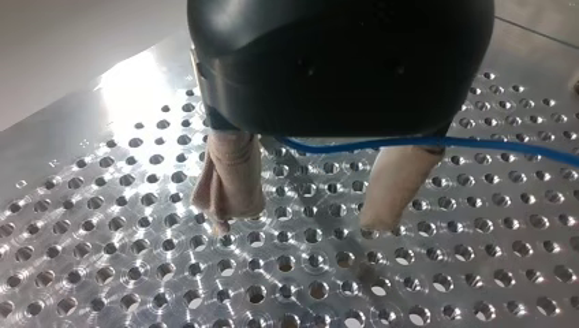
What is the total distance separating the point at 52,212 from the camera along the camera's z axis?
0.220m

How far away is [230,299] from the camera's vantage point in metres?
0.188

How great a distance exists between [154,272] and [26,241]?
2.80 inches

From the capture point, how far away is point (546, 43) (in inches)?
11.76

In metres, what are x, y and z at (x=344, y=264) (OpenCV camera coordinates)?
(0.024, 0.042, 0.198)

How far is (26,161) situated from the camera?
0.795ft

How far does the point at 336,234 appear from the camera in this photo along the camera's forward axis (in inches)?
8.21

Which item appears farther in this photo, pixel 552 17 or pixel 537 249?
pixel 552 17

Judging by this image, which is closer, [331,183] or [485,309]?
[485,309]

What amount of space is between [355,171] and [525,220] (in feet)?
0.289

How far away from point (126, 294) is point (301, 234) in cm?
8.6

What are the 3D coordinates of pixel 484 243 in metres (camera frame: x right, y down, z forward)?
(0.092, 0.032, 0.202)

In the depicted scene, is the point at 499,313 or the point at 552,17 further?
the point at 552,17

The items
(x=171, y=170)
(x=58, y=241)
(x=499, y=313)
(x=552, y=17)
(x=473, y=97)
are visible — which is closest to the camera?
(x=499, y=313)

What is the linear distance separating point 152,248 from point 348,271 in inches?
3.81

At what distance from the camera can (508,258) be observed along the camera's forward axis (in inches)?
7.73

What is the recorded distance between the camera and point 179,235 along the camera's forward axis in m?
0.209

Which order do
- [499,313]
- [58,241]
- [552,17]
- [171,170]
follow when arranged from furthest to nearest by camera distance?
[552,17]
[171,170]
[58,241]
[499,313]

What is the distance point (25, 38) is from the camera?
1.053ft

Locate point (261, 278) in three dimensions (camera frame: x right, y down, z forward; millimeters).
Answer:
(-15, 47, 193)

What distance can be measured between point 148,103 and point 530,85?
0.250 meters

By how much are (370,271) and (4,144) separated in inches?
8.97

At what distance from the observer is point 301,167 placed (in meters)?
0.235
